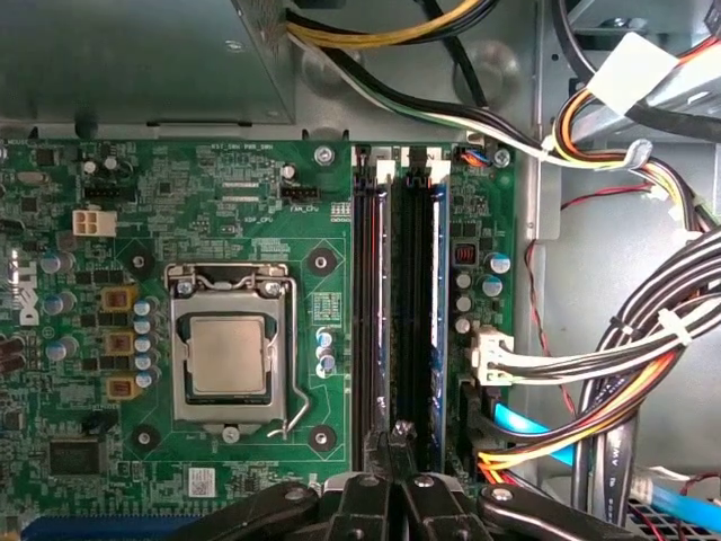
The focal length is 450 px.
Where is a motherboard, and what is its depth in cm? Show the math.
Position in the image: (176, 292)
Endpoints: (176, 142), (176, 514)
Size in the image = 514 - 142 = 372 px
True size ≈ 15.8 cm
Depth = focal length · true size / size in the image = 450 · 15.8 / 372 = 19.1 cm
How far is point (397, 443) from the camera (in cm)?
13.9
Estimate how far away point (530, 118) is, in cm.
19.4
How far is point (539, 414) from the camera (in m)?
0.205
